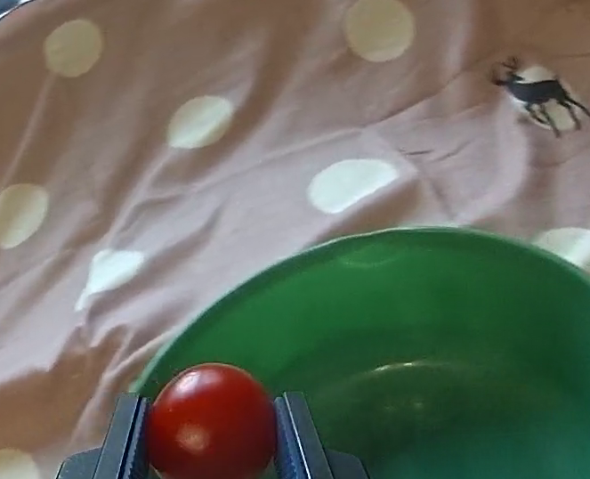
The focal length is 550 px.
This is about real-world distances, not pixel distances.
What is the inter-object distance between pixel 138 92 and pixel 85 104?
0.181 feet

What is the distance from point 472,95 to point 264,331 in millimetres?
311

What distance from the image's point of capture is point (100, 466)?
8.3 centimetres

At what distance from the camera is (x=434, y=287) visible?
0.247m

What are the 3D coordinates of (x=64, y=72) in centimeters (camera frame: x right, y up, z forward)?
(-23.5, 17.8, 51.9)

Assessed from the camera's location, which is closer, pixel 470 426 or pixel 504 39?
pixel 470 426

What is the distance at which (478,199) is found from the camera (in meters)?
0.360

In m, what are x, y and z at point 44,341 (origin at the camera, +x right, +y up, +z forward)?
(-0.171, -0.070, 0.346)

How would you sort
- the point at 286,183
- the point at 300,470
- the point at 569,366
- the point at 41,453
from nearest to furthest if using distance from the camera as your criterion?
the point at 300,470, the point at 569,366, the point at 41,453, the point at 286,183

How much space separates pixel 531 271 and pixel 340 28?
0.362 meters

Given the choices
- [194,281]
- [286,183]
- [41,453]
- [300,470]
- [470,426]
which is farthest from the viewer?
[286,183]

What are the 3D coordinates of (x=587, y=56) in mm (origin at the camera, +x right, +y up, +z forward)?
(269, 165, 428)

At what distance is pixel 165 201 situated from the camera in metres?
0.447

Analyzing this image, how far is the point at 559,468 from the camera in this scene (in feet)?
0.646

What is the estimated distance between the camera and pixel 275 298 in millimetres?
248

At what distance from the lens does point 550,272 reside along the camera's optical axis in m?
0.203

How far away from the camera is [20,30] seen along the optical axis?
1.704 ft

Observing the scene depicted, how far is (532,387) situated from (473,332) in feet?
0.128

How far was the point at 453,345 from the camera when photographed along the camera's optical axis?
0.833 feet

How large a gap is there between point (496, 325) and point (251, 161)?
0.923 ft

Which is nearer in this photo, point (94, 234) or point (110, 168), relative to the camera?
point (94, 234)

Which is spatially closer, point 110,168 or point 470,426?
point 470,426

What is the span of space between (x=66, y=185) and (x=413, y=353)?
367mm
